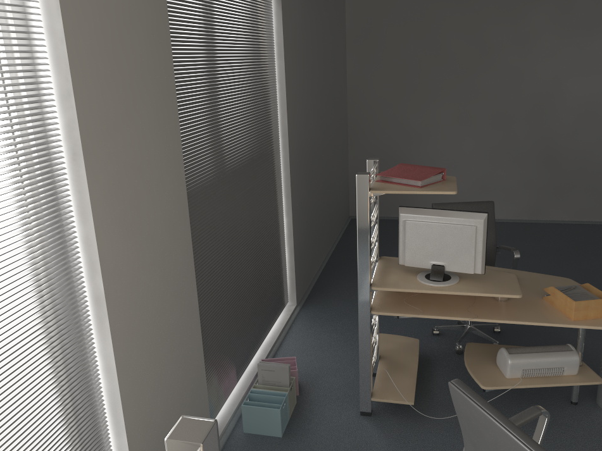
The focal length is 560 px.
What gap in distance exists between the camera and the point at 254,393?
3.58 meters

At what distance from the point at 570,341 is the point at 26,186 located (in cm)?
407

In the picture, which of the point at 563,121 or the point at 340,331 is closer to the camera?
the point at 340,331

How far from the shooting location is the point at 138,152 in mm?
2374

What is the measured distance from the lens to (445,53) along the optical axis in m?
7.10

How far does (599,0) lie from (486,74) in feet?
4.71

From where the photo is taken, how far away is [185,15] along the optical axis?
2.94m

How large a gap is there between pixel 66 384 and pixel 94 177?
0.77 meters

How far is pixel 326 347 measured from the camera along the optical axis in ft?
14.6

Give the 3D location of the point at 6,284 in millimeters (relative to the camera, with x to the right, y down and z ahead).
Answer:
(-925, 185, 1745)

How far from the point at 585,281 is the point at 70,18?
5.19 meters

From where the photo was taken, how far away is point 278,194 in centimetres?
470

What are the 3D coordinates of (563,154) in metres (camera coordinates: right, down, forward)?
(3.30, -0.89, 7.12)

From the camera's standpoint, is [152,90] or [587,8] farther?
[587,8]

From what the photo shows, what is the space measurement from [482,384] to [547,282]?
2.74ft

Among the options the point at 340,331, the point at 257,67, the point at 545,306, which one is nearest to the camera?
the point at 545,306

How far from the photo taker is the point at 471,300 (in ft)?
11.4

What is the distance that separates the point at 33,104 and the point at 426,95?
19.9 feet

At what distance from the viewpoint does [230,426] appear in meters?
3.49

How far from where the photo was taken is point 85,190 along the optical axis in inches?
80.5

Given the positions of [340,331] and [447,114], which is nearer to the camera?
[340,331]

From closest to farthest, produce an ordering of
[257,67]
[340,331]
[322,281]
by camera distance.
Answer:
[257,67] < [340,331] < [322,281]

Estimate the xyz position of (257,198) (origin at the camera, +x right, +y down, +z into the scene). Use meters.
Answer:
(-0.33, -0.20, 4.17)
